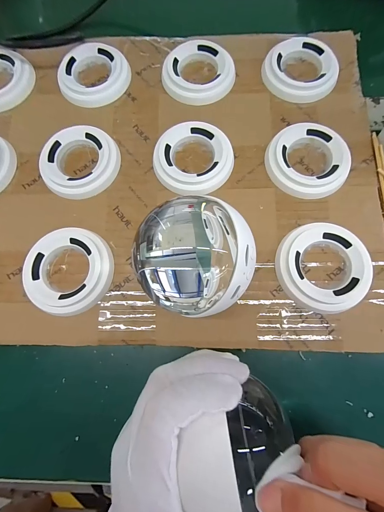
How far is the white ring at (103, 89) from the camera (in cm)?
25.7
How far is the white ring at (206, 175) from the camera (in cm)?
23.0
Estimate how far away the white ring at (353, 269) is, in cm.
20.1
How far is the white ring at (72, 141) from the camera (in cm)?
23.2
